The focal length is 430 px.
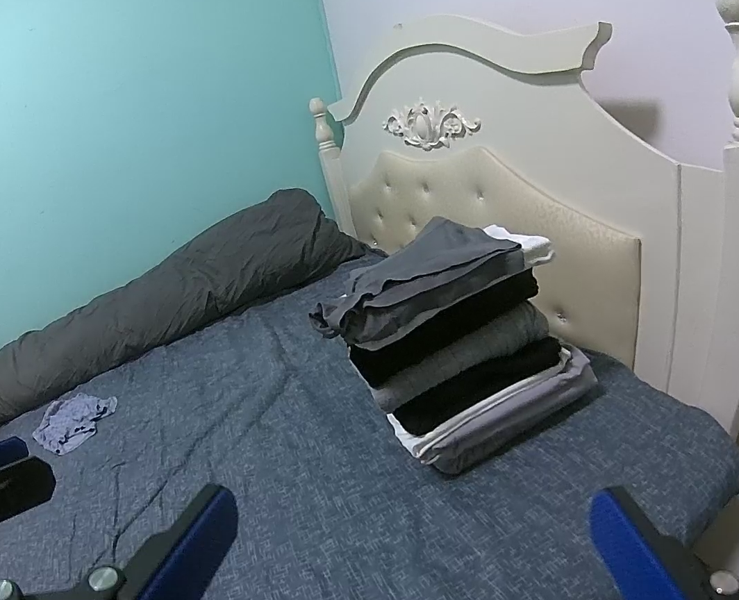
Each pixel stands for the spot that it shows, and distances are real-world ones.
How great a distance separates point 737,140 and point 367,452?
2.072ft

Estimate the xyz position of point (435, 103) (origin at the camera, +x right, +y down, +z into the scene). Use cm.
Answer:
(12.3, -40.4, 80.1)

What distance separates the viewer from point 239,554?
46.8 cm

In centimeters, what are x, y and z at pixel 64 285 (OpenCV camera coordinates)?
(-107.9, -10.2, 123.0)

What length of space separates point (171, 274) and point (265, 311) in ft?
1.089

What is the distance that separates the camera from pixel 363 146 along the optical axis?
1174 millimetres

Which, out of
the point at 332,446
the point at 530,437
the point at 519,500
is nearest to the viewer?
the point at 519,500

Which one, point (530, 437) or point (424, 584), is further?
point (530, 437)

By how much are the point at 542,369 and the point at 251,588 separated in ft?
1.475

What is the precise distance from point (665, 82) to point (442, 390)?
524mm

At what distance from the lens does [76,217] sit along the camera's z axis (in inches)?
47.13

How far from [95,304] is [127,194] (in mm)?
376

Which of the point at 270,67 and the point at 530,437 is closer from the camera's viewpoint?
the point at 530,437

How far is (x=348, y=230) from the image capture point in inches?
59.59

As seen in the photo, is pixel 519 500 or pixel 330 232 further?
pixel 330 232

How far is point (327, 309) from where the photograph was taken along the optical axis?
0.411 m

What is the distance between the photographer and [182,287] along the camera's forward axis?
1.185 metres

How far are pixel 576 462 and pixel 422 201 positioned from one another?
695 millimetres

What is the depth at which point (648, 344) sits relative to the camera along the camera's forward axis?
1.734 ft

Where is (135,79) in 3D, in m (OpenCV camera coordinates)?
(-0.792, -0.767, 1.140)

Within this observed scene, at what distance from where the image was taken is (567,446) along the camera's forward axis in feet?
1.525

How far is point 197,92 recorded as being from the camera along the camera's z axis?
1244mm

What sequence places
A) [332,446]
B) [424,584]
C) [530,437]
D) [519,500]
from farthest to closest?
[332,446], [530,437], [519,500], [424,584]
